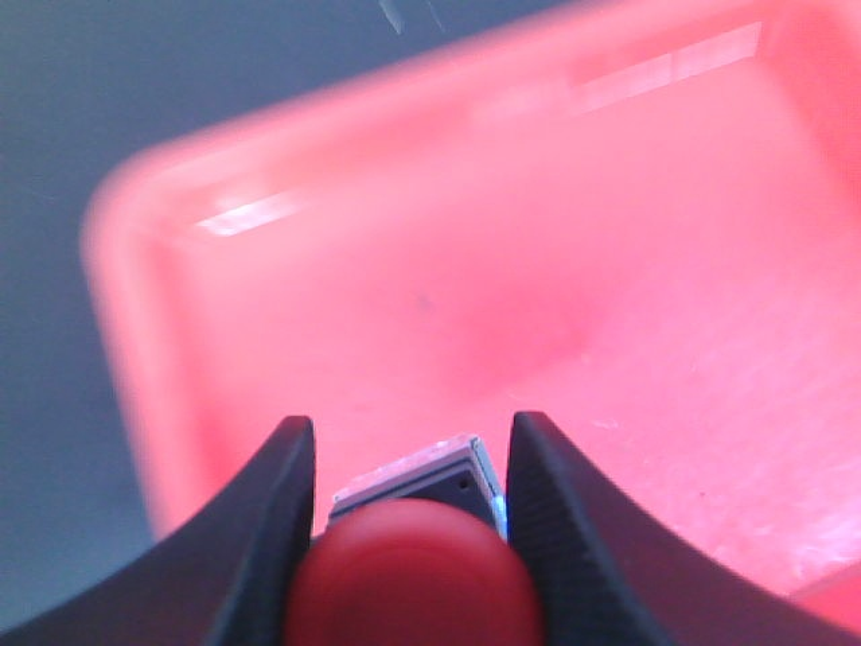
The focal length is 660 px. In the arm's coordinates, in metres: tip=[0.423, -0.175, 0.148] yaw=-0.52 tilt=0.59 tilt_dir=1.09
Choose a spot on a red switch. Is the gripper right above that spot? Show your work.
Red switch: at (419, 583)
Going straight down, the gripper lands at: (418, 457)
Error right in the picture ≈ 0.000 m
Error up in the picture ≈ -0.014 m
Picture right, in the arm's axes = (cos(yaw), sin(yaw)) = (cos(-0.52), sin(-0.52)) = (0.868, -0.497)
Picture up, in the arm's axes = (-sin(yaw), cos(yaw)) = (0.497, 0.868)
Move = error right * picture right + error up * picture up = 0.000 * (0.868, -0.497) + (-0.014) * (0.497, 0.868) = (-0.007, -0.012) m
Goal = tip + move = (0.423, -0.175) + (-0.007, -0.012) = (0.416, -0.187) m
Distance to move = sqrt((-0.007)^2 + (-0.012)^2) = 0.014 m
Lined up (within 0.02 m)? 0.014 < 0.02, so yes
